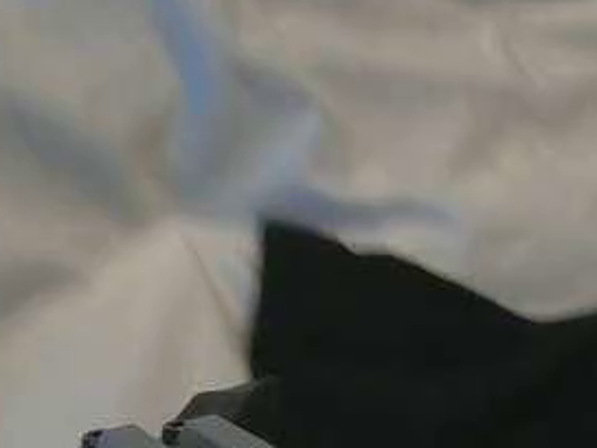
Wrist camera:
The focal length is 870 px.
Query: How much distance separates the camera from pixel (18, 174)?
Result: 272 millimeters
Query: camera distance: pixel (282, 9) less than pixel (82, 29)? (yes/no)
Result: no
Query: depth from camera for pixel (383, 172)
Result: 372 millimeters
Query: Need the farther of pixel (519, 91) and pixel (334, 7) from the camera.
Result: pixel (519, 91)
Query: Can you measure pixel (82, 29) to pixel (106, 49)?
Result: 10 millimeters
Query: Distance from pixel (18, 174) to pixel (383, 172)?
Result: 155 millimeters
